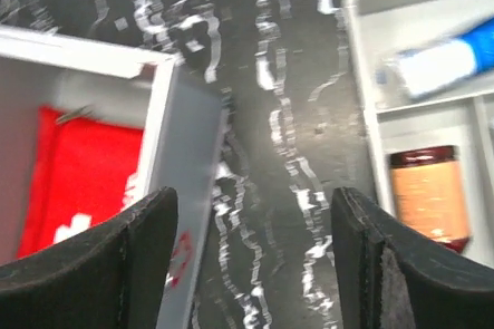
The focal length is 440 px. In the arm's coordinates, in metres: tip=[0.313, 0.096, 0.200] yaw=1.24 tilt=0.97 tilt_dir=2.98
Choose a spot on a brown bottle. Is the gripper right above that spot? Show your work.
Brown bottle: at (426, 175)
Going straight down, the gripper lands at: (319, 184)
Error right in the image: about 0.072 m
Error up in the image: about 0.007 m
Image right, in the arm's axes = (cos(yaw), sin(yaw)) = (cos(1.24), sin(1.24)) = (0.325, 0.946)
Image up, in the arm's axes = (-sin(yaw), cos(yaw)) = (-0.946, 0.325)
Move = error right * image right + error up * image up = 0.072 * (0.325, 0.946) + 0.007 * (-0.946, 0.325) = (0.017, 0.070) m
Goal = tip + move = (0.313, 0.096) + (0.017, 0.070) = (0.330, 0.166) m
Distance to move = sqrt(0.017^2 + 0.070^2) = 0.072 m
Lined up (within 0.02 m)? 0.072 >= 0.02, so no
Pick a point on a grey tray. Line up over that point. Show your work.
Grey tray: at (396, 13)
Going straight down, the gripper lands at: (319, 184)
Error right in the image: about 0.058 m
Error up in the image: about 0.126 m
Image right, in the arm's axes = (cos(yaw), sin(yaw)) = (cos(1.24), sin(1.24)) = (0.325, 0.946)
Image up, in the arm's axes = (-sin(yaw), cos(yaw)) = (-0.946, 0.325)
Move = error right * image right + error up * image up = 0.058 * (0.325, 0.946) + 0.126 * (-0.946, 0.325) = (-0.100, 0.096) m
Goal = tip + move = (0.313, 0.096) + (-0.100, 0.096) = (0.213, 0.192) m
Distance to move = sqrt((-0.100)^2 + 0.096^2) = 0.139 m
Lined up before moving (within 0.02 m)? 0.139 >= 0.02, so no
